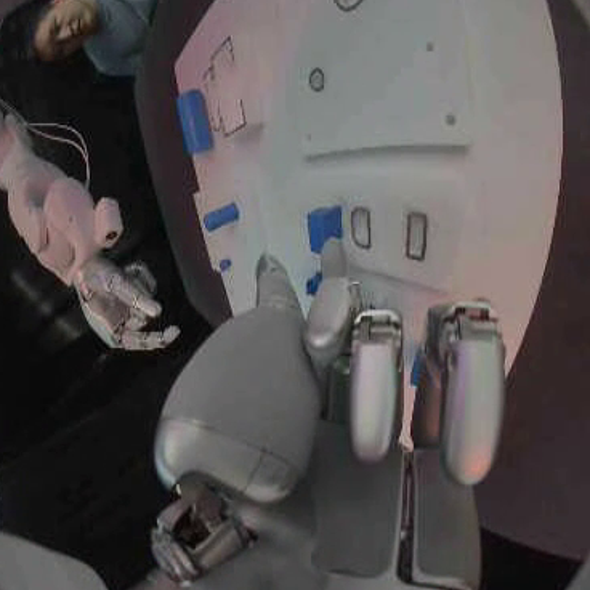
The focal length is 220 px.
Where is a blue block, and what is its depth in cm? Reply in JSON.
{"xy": [193, 114], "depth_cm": 19.6}
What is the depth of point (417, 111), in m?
0.083
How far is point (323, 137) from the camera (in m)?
0.127
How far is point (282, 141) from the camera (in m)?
0.158
